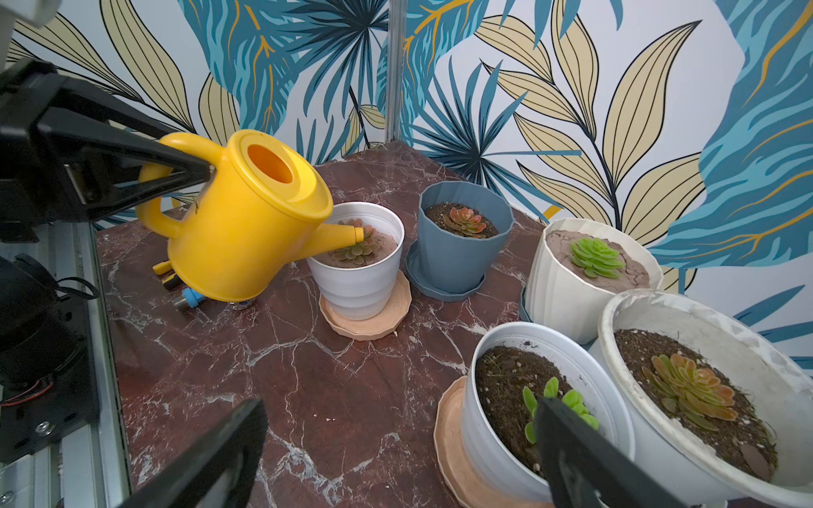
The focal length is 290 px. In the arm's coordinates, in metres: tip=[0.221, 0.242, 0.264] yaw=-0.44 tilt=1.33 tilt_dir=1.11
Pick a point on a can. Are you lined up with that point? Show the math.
Can: pixel (246, 219)
Where the gripper would land if lowered straight down: below the picture
Error right in the picture ≈ -0.116 m
Error up in the picture ≈ 0.141 m
Picture right, in the arm's axes = (cos(yaw), sin(yaw)) = (cos(-0.44), sin(-0.44)) = (0.905, -0.426)
Picture up, in the arm's axes = (-sin(yaw), cos(yaw)) = (0.426, 0.905)
Move = error right × picture right + error up × picture up = -0.116 × (0.905, -0.426) + 0.141 × (0.426, 0.905) = (-0.045, 0.177) m
Target = tip + move = (0.221, 0.242) + (-0.045, 0.177) = (0.176, 0.419) m
Distance to move = √((-0.045)² + 0.177²) = 0.183 m
Lined up (within 0.02 m)? 0.183 ≥ 0.02, so no
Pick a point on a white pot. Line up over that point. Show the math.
White pot: pixel (360, 280)
Where the gripper would land if lowered straight down: below the picture
Error right in the picture ≈ -0.034 m
Error up in the picture ≈ 0.188 m
Picture right, in the arm's axes = (cos(yaw), sin(yaw)) = (cos(-0.44), sin(-0.44)) = (0.905, -0.426)
Picture up, in the arm's axes = (-sin(yaw), cos(yaw)) = (0.426, 0.905)
Move = error right × picture right + error up × picture up = -0.034 × (0.905, -0.426) + 0.188 × (0.426, 0.905) = (0.049, 0.185) m
Target = tip + move = (0.221, 0.242) + (0.049, 0.185) = (0.270, 0.427) m
Distance to move = √(0.049² + 0.185²) = 0.191 m
Lined up to begin with (within 0.02 m)? 0.191 ≥ 0.02, so no
